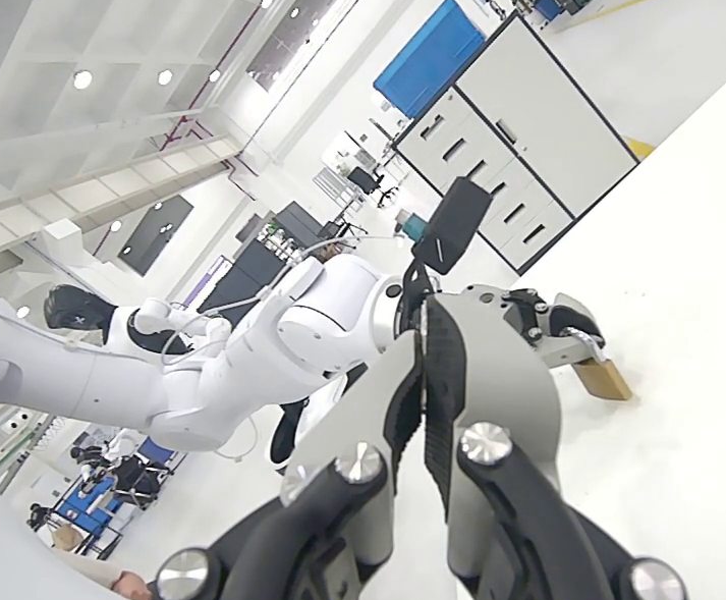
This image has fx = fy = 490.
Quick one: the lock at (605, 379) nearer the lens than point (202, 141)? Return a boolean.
True

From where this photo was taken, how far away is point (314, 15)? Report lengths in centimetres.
562.3 cm

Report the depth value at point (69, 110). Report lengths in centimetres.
465.9 cm

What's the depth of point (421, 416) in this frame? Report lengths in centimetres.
11.6 cm

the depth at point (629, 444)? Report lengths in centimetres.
31.3 cm

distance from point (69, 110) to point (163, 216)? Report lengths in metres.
1.375 m

